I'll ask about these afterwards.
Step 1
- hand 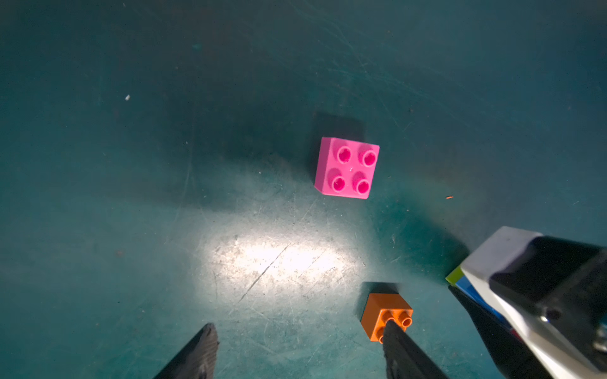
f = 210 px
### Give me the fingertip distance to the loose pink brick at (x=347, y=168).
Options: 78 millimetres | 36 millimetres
78 millimetres

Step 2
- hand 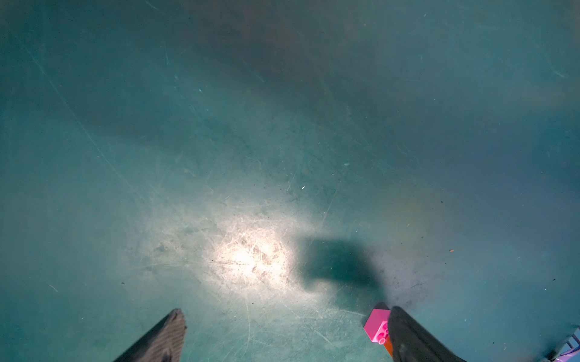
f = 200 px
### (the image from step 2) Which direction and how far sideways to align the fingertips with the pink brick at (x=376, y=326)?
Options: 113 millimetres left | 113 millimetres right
113 millimetres right

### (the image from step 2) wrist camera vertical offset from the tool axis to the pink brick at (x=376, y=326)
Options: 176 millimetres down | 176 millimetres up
176 millimetres down

